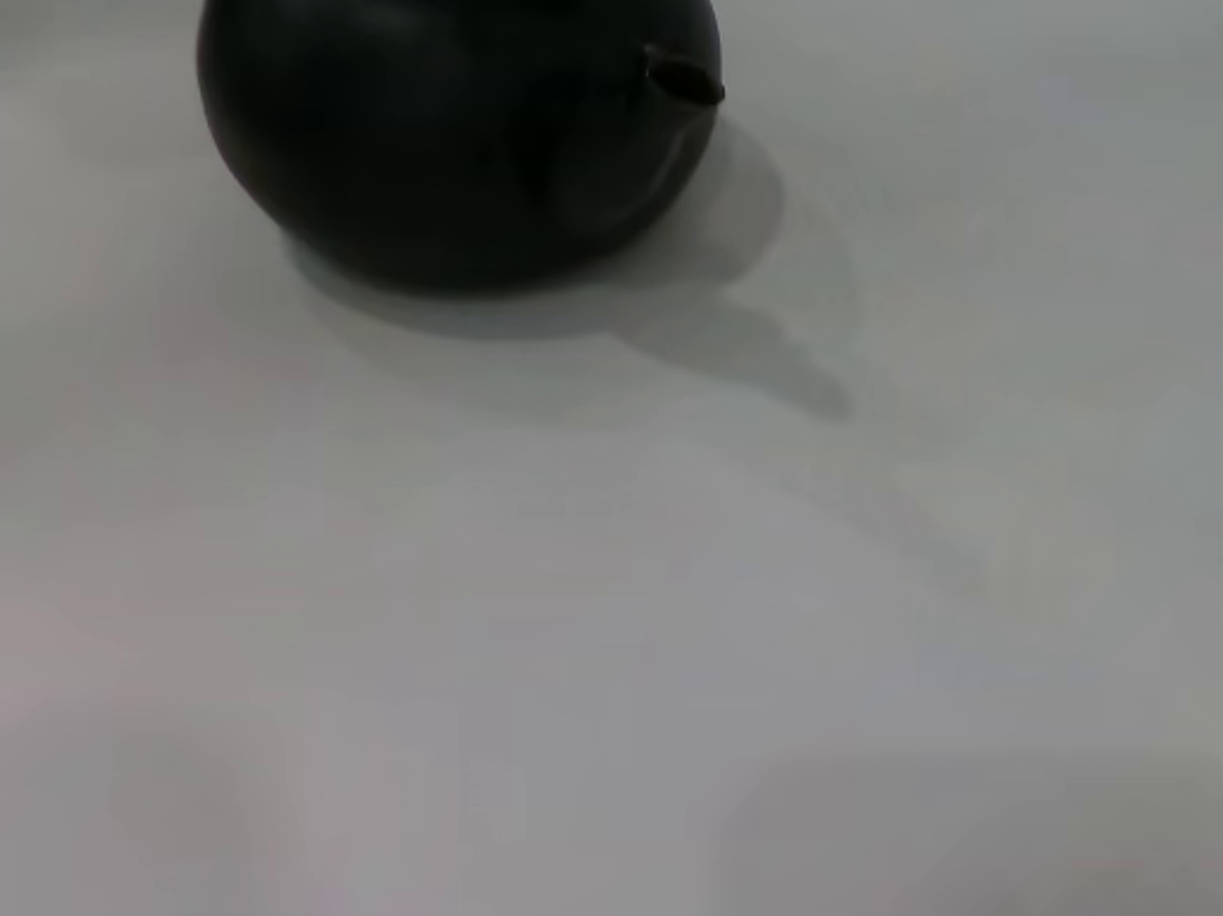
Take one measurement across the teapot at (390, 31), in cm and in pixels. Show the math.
True size ≈ 12.5 cm
Edge pixels: (199, 31), (718, 31)
Size in pixels = 718 - 199 = 519 px
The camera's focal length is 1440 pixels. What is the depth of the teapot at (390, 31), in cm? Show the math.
Distance = focal length × true size / size in pixels = 1440 × 12.5 / 519 = 34.7 cm
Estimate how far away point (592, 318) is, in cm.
37.0
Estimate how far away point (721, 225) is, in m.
0.403
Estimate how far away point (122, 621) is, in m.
0.292
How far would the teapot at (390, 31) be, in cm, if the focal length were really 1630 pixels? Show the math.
Distance = focal length × true size / size in pixels = 1630 × 12.5 / 519 = 39.3 cm
